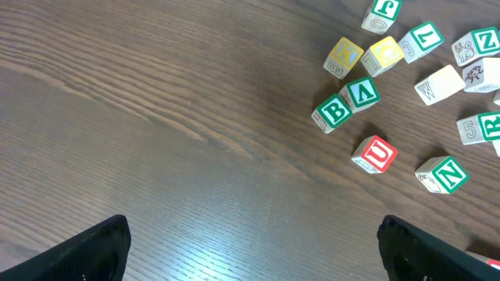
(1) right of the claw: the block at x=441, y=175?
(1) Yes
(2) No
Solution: (1)
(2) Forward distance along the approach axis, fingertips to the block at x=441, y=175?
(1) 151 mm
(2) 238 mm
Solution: (1)
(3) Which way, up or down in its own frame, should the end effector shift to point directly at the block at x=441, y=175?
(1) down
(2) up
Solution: (1)
